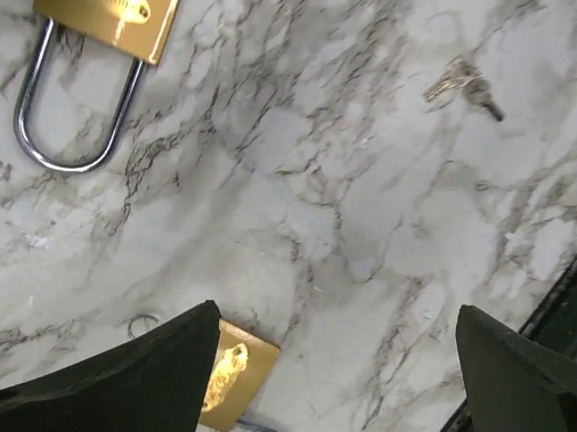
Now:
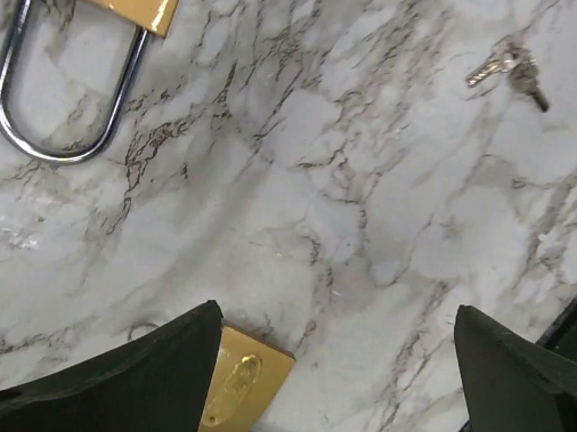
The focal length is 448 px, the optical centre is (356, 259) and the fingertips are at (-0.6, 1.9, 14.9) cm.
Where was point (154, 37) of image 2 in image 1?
[148, 66]
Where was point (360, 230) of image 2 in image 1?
[336, 231]
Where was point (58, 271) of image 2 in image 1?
[67, 269]
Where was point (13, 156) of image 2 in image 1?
[30, 169]
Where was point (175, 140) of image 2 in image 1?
[168, 153]
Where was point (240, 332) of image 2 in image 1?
[229, 324]
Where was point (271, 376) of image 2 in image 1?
[259, 366]
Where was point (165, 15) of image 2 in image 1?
[159, 48]
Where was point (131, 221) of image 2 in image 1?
[131, 224]
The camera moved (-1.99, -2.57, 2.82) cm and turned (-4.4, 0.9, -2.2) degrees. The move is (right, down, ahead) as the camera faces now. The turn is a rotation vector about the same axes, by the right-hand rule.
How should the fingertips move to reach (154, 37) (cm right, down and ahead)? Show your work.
In image 1: (148, 66)
Lens distortion: small
Corrected for the turn = (148, 66) rotated by (4.4, -0.9, 2.2) degrees = (140, 14)
Parallax in y = 14 - 37 = -23 px
Pixels from centre = 14 - 259 = -245 px
Depth = (focal length · move down - pixels from centre · move ahead) / parallax = (448 · (-2.57) - (-245) · 2.82) / (-23) = (-1151.36 - (-690.9)) / (-23) = -460.46 / (-23) = 20.0 cm
Right of the camera ≈ -9.1 cm
Down from the camera ≈ -10.1 cm
From the fingertips = (right, down, depth) - fingertips = (-9.1, -10.1, 20.0) - (-0.6, 1.9, 14.9) = (-8.5, -12.0, 5.1) cm
Between the fingers? no
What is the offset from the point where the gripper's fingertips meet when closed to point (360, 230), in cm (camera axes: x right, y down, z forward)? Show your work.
In image 1: (336, 231)
Lens distortion: small
Corrected for the turn = (336, 231) rotated by (4.4, -0.9, 2.2) degrees = (331, 195)
Parallax in y = 195 - 230 = -35 px
Pixels from centre = 195 - 259 = -64 px
Depth = (focal length · move down - pixels from centre · move ahead) / parallax = (448 · (-2.57) - (-64) · 2.82) / (-35) = (-1151.36 - (-180.48)) / (-35) = -970.88 / (-35) = 27.7 cm
Right of the camera = (x - centre x) · depth / focal length = (360 - 356) · 27.7 / 448 = 0.2 cm
Down from the camera = (y - centre y) · depth / focal length = (230 - 259) · 27.7 / 448 = -1.8 cm
From the fingertips = (right, down, depth) - fingertips = (0.2, -1.8, 27.7) - (-0.6, 1.9, 14.9) = (0.8, -3.7, 12.8) cm
Between the fingers? no
